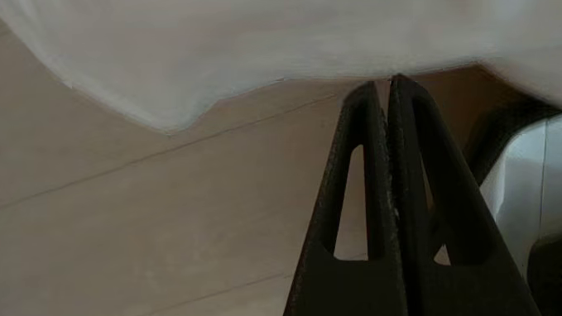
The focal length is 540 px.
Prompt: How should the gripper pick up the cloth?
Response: Pinch an edge gently and lift slowly.

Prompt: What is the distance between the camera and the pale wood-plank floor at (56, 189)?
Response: 68.4 cm.

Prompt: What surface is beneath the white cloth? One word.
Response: Floor

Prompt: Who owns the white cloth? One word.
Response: Unknown

